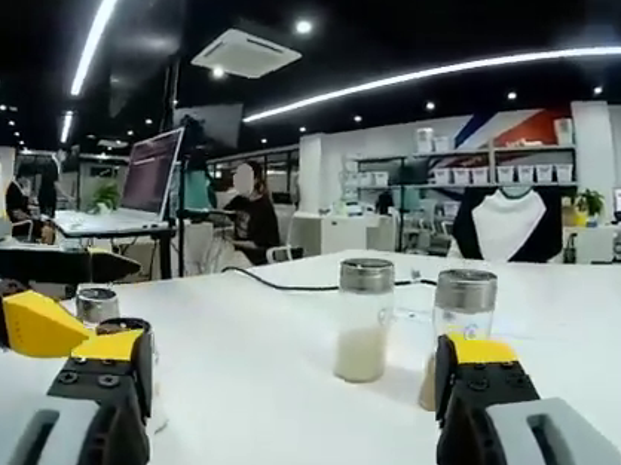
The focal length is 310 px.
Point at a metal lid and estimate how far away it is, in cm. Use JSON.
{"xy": [364, 275], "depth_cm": 27.5}
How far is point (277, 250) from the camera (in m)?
2.327
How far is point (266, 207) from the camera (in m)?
2.329
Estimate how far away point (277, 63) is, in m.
3.362
